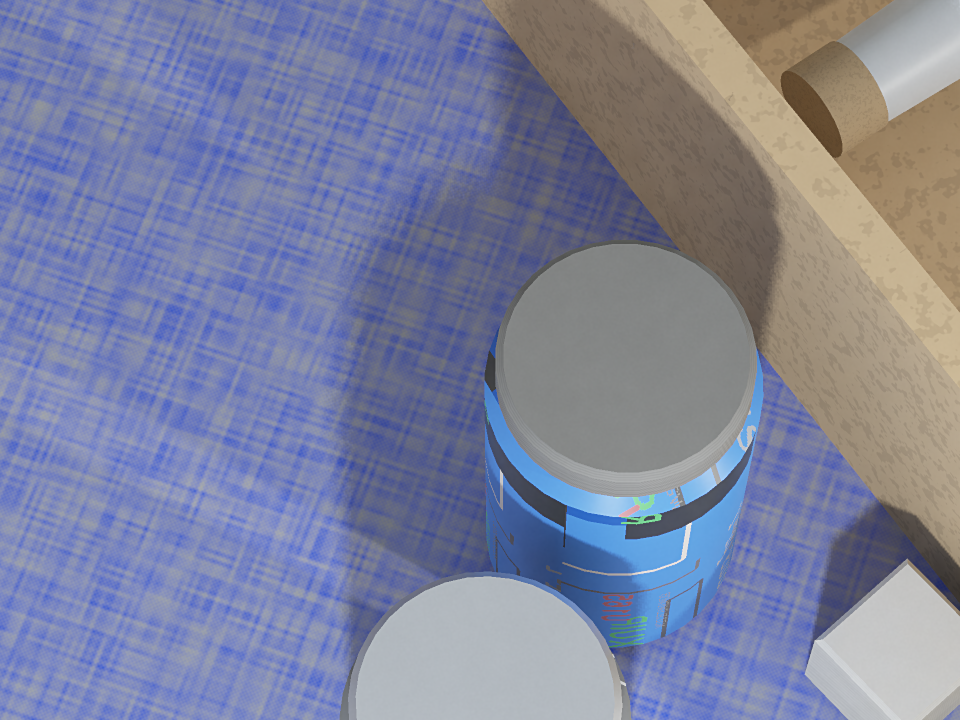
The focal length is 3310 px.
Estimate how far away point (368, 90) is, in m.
1.027
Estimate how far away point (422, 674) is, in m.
0.838
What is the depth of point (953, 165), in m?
1.013
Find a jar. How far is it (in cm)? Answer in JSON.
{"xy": [621, 434], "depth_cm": 83.4}
